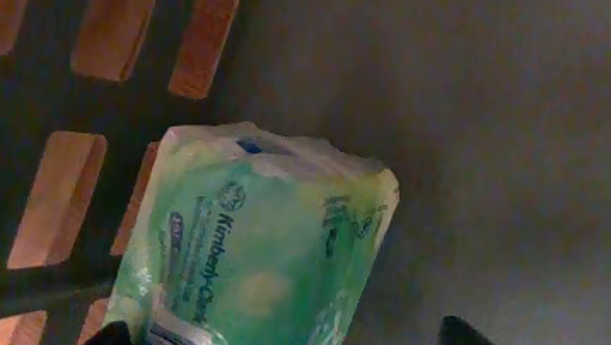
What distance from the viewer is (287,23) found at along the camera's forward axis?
119 mm

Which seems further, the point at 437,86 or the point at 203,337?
the point at 437,86

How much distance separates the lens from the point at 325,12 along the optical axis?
4.60 inches

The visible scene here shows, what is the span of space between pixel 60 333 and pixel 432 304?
2.93 inches

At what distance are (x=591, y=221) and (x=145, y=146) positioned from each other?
8.4cm

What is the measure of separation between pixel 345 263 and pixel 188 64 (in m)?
0.05

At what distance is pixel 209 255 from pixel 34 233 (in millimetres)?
37

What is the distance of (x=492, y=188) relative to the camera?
0.350ft

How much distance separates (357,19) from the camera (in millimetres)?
115

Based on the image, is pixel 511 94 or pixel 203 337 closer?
pixel 203 337

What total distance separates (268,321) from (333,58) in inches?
2.35

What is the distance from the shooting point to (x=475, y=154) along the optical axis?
108 mm

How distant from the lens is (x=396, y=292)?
0.12 meters

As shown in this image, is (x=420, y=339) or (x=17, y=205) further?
(x=420, y=339)

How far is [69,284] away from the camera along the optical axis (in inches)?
4.17

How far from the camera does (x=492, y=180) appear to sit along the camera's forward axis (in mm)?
107

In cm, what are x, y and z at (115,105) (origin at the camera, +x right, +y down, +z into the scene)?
(-3.5, -1.2, 9.9)

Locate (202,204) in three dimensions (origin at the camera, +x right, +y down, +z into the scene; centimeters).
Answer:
(-1.5, 0.5, 8.0)

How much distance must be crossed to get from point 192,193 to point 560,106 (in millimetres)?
68

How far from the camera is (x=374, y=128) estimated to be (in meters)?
0.12

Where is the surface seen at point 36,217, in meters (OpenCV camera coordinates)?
(-0.047, 0.008, 0.095)
